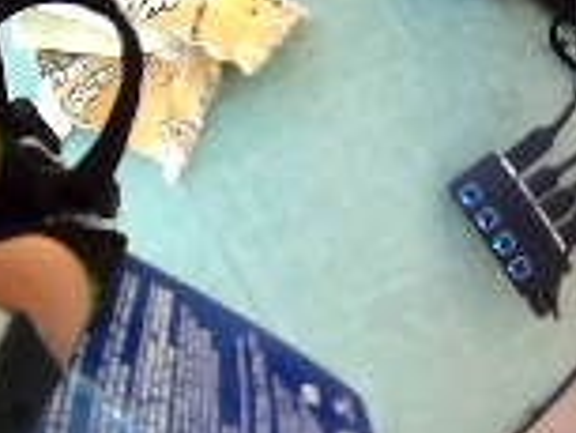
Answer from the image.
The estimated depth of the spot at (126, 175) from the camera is 22.4 centimetres.
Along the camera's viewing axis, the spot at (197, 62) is 20.4 centimetres out.
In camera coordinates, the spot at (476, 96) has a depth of 18.6 centimetres.
